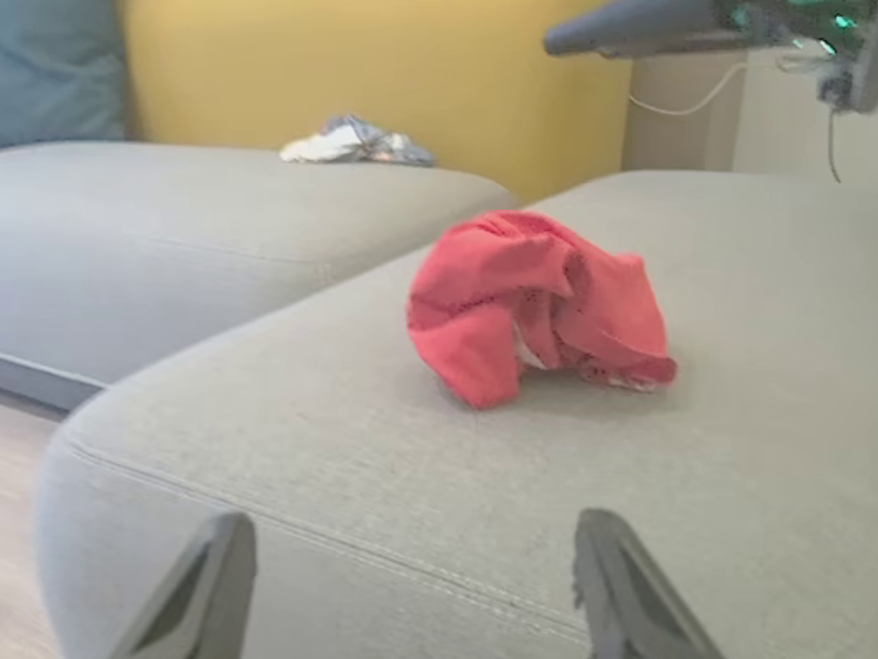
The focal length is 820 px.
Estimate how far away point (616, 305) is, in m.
0.466
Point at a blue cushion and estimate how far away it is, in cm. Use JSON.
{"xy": [39, 90], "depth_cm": 163.0}
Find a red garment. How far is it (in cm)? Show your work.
Location: (527, 302)
Opposite edges: (407, 320), (651, 290)
Apparent span = √((651 − 407)² + (320 − 290)²) = 246 px
Actual span ≈ 14.4 cm
Depth = focal length × actual span / apparent span = 820 × 14.4 / 246 = 48.0 cm
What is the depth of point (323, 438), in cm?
47.8
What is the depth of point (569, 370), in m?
0.514
